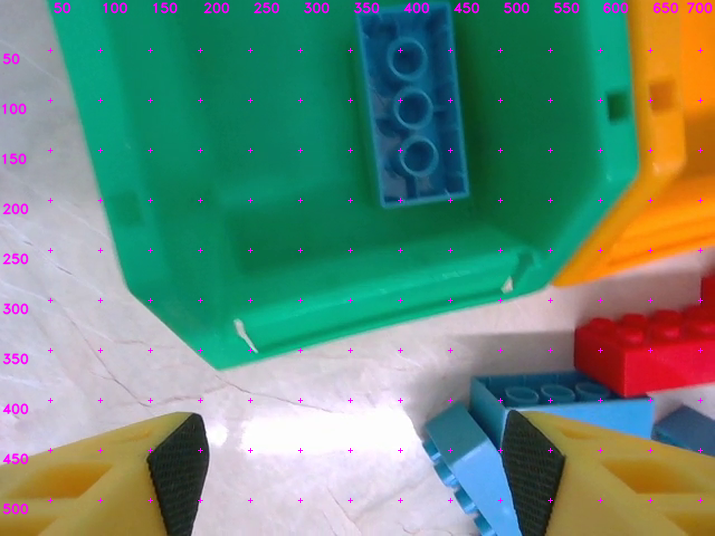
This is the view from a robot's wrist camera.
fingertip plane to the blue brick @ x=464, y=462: 5 cm
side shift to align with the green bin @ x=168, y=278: Left by 4 cm
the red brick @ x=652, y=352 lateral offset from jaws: Right by 12 cm
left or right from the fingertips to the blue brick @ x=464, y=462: Right
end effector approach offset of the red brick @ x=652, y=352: 7 cm
